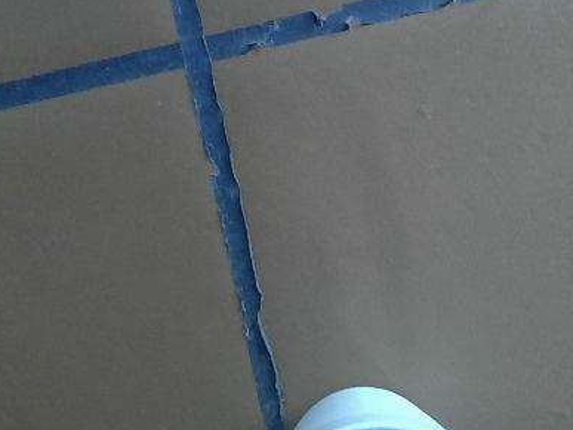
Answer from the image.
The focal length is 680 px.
Camera-to-pixel x=99, y=309 range?
Options: 26.2 centimetres | 56.6 centimetres | 12.1 centimetres | 5.6 centimetres
26.2 centimetres
Tell me the distance between the camera and pixel x=277, y=192.
Options: 16.7 centimetres | 25.8 centimetres
25.8 centimetres
What's the camera's distance to pixel x=58, y=104?
Options: 107.7 centimetres | 26.3 centimetres | 67.3 centimetres | 42.0 centimetres
26.3 centimetres
For this image, determine the depth of pixel x=55, y=104.
Options: 255.8 centimetres | 56.1 centimetres | 119.8 centimetres | 26.3 centimetres
26.3 centimetres
please estimate depth for pixel x=151, y=197
Options: 53.8 centimetres | 26.1 centimetres | 111.0 centimetres | 228.9 centimetres
26.1 centimetres
What is the depth value of pixel x=54, y=131?
Options: 17.3 centimetres | 26.3 centimetres | 11.4 centimetres
26.3 centimetres
how about pixel x=225, y=149, is it farther than 50 centimetres from the camera
Options: Yes | No
No
